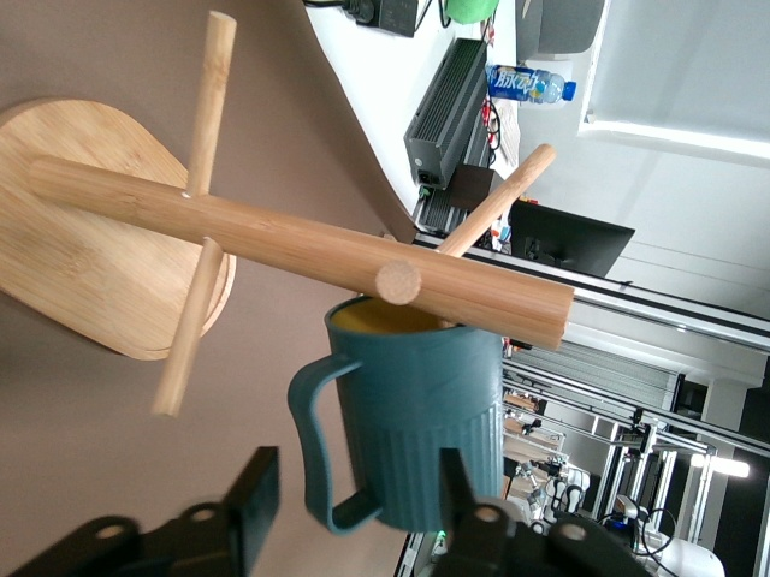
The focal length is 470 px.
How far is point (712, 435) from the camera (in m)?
1.67
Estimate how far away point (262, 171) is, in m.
0.44
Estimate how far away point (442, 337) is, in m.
0.18
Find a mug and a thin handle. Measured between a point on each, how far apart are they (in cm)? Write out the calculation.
Mug: pixel (418, 384), depth ≈ 18.0 cm
Thin handle: pixel (177, 367), depth ≈ 18.1 cm
Offset across the image ≈ 9.4 cm
Depth offset = 18.1 - 18.0 = 0.1 cm
Total distance = √(offset across the image² + depth offset²) = √(9.4² + 0.1²) = 9.4 cm
